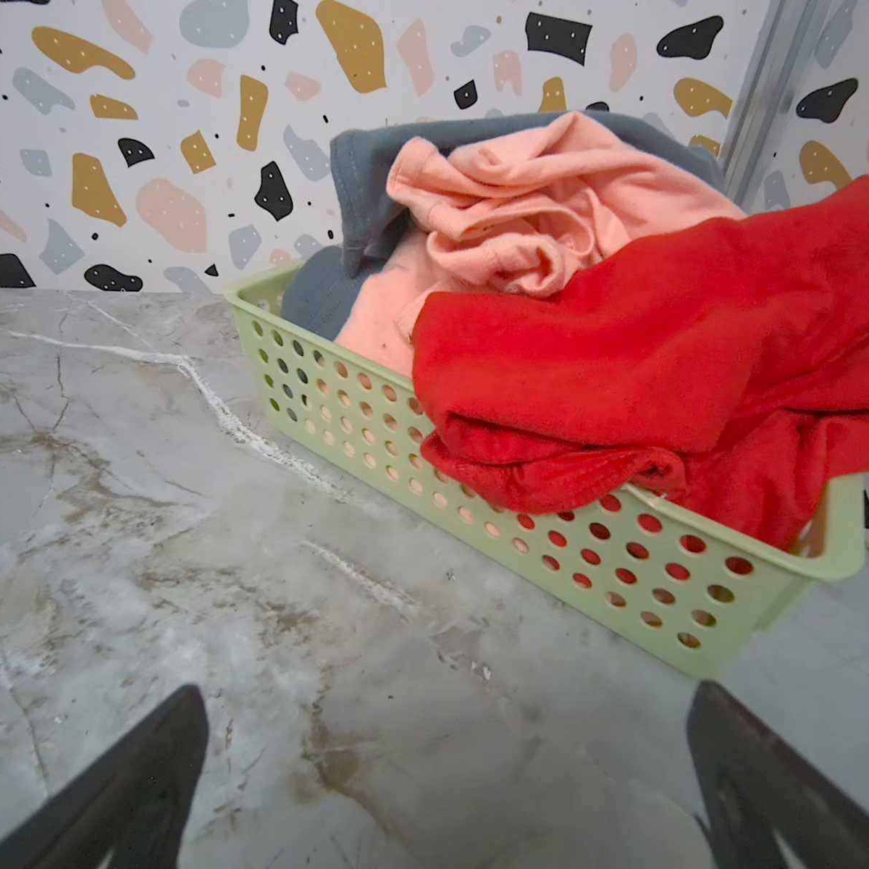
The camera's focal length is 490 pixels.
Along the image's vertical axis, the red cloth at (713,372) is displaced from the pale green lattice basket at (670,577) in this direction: up.
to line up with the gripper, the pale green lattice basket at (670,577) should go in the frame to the left.
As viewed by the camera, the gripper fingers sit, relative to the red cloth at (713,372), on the left.
